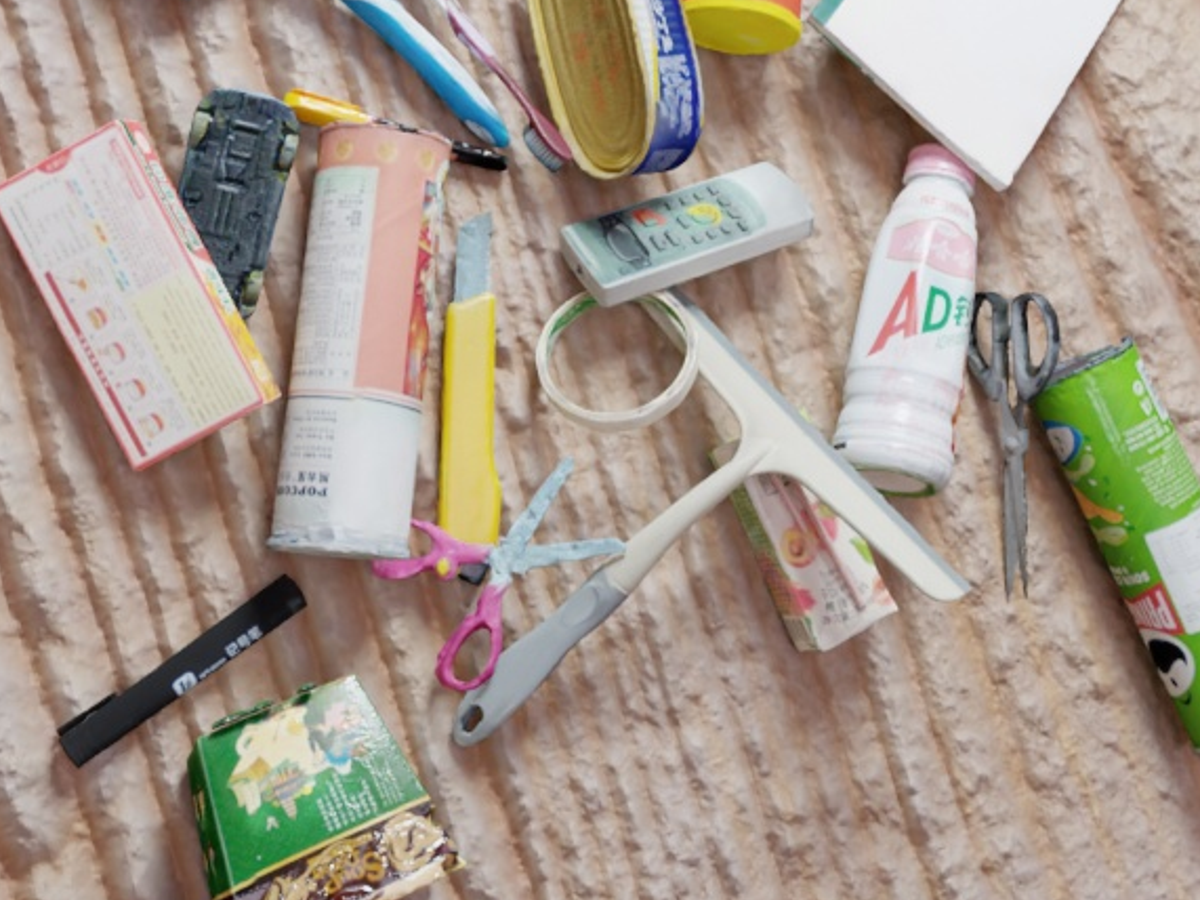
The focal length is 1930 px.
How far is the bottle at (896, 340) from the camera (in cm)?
108.0
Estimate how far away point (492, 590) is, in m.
0.967
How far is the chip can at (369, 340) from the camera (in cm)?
97.1
